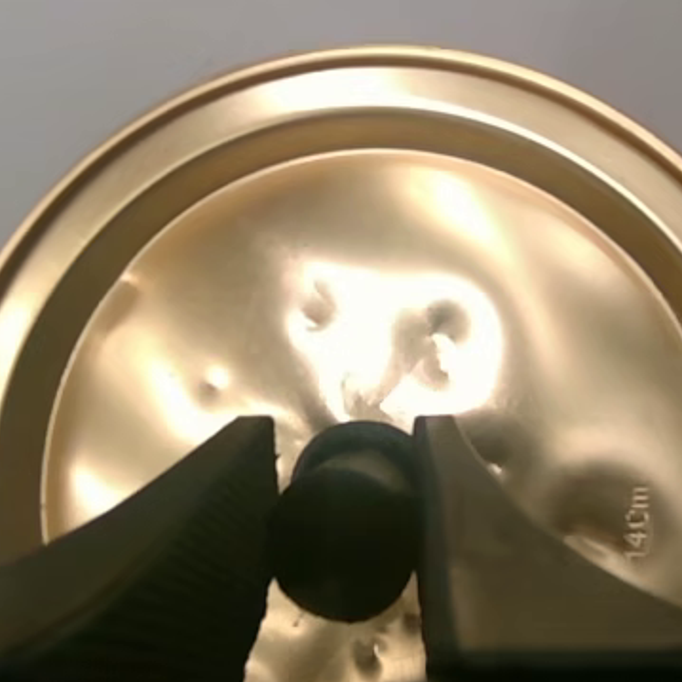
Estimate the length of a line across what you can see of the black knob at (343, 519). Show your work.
Physical span: about 3.0 cm
Edges: (343, 424), (343, 620)
Span in the image = 620 - 424 = 196 px
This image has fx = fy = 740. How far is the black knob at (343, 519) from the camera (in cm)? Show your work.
Distance = focal length * physical span / span in the image = 740 * 3.0 / 196 = 11.3 cm
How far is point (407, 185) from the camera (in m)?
0.14
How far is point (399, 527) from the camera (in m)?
0.11
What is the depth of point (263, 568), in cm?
10.7
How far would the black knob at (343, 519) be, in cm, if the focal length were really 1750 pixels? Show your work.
Distance = focal length * physical span / span in the image = 1750 * 3.0 / 196 = 26.8 cm
